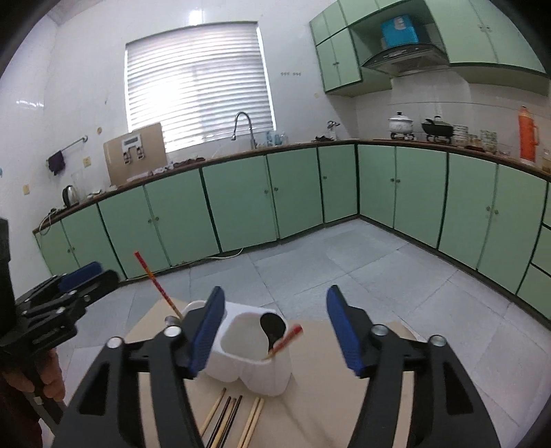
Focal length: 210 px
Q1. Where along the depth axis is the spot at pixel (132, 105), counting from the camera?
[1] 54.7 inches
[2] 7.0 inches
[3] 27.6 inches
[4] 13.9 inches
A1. [1]

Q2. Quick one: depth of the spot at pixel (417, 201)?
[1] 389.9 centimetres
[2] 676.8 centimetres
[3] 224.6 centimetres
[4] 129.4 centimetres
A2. [4]

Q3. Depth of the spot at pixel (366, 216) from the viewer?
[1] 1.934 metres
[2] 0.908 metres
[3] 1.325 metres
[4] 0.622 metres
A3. [1]

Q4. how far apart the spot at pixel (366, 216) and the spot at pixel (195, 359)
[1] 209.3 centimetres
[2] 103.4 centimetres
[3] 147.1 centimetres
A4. [1]

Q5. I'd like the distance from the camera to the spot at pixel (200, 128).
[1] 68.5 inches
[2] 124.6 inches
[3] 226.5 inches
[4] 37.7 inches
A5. [1]

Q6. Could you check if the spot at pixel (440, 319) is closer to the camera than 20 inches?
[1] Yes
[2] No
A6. [2]

